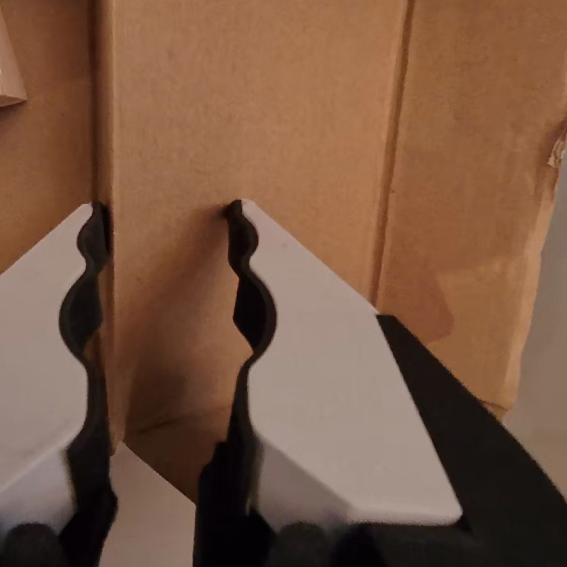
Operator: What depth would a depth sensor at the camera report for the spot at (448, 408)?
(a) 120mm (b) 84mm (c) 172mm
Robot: b
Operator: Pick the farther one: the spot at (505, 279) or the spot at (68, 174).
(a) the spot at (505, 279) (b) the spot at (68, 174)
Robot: a
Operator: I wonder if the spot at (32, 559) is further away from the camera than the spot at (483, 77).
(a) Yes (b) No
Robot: b
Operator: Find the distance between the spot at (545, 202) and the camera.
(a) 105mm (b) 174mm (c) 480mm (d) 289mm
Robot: b
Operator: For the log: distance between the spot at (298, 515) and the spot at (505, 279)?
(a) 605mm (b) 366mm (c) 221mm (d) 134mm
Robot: d
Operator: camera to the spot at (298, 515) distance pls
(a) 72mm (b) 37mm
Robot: a
